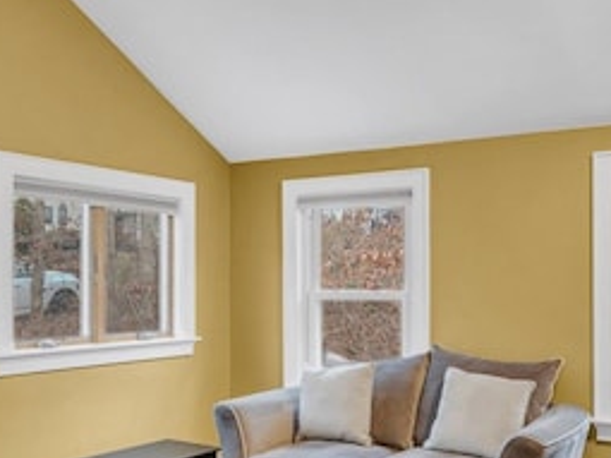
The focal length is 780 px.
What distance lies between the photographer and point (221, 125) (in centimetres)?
476

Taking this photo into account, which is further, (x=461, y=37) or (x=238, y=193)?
(x=238, y=193)

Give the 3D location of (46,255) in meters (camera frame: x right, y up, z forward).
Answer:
(-1.31, -0.14, 3.94)

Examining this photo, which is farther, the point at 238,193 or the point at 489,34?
the point at 238,193

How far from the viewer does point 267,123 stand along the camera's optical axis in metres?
4.62

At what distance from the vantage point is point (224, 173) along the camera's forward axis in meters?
5.09

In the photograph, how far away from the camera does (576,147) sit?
154 inches

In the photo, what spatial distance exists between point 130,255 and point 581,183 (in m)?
2.46

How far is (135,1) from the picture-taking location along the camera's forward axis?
3969mm

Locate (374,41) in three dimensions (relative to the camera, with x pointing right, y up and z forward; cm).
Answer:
(33, 87, 379)

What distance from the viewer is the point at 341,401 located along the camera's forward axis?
12.8 feet

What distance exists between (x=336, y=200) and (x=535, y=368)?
62.9 inches

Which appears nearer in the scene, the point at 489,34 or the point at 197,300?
the point at 489,34

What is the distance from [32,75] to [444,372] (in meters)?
2.50

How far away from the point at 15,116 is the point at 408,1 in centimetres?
189

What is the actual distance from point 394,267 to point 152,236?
1.44 metres

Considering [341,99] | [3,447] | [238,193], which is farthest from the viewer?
[238,193]

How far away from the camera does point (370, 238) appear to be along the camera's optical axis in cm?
465

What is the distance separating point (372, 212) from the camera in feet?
15.3

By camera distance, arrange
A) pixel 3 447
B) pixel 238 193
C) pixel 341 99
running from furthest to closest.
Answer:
1. pixel 238 193
2. pixel 341 99
3. pixel 3 447

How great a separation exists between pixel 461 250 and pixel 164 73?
6.24ft

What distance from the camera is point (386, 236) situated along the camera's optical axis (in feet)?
15.1

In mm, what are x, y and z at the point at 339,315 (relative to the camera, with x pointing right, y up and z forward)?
(207, -541, 4746)
